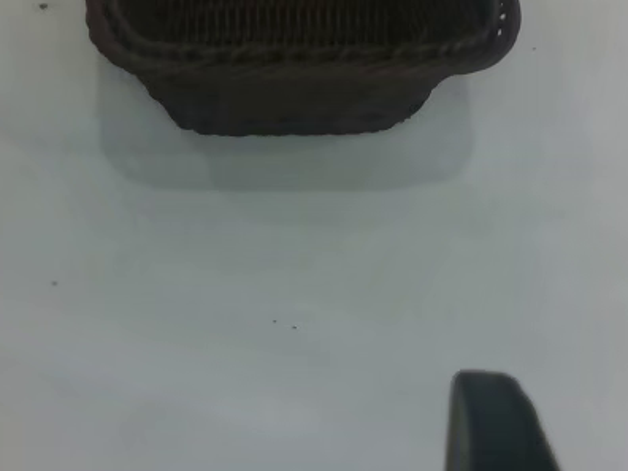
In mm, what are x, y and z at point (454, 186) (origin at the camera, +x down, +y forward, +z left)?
(-26, 512, -73)

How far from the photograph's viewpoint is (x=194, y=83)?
41.2 centimetres

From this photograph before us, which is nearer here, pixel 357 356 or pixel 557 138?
pixel 357 356

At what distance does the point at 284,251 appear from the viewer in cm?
47.7

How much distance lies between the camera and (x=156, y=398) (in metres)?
0.432

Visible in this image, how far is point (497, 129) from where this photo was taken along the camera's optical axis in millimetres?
535

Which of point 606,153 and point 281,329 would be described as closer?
point 281,329

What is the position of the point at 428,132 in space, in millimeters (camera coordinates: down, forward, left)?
(-56, 526, -62)

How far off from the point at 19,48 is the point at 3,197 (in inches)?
3.66

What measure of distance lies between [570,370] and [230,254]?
0.170 m

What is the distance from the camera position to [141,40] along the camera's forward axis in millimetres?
402

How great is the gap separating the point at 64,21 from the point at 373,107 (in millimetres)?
183

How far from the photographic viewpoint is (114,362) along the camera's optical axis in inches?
17.18

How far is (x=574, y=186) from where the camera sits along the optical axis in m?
0.524

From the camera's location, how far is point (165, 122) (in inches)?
19.80

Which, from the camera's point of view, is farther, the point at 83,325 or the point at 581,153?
the point at 581,153

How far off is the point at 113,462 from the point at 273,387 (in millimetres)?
78

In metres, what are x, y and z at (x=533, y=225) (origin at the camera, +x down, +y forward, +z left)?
(-0.005, 0.508, -0.113)

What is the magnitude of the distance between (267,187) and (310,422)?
0.124 meters

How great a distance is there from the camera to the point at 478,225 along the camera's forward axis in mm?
502

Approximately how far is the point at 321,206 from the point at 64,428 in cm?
16.7
